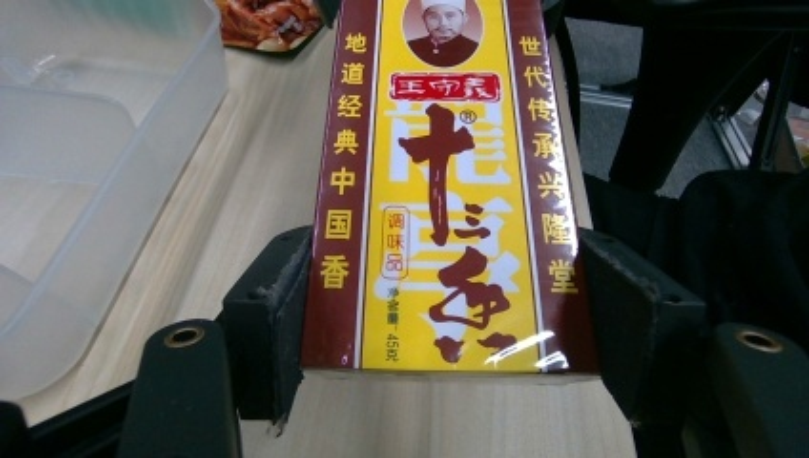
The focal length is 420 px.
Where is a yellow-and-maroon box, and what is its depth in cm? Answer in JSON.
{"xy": [447, 291], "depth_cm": 8.0}
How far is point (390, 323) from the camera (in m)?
0.079
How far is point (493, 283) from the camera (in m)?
0.080
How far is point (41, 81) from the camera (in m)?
0.268
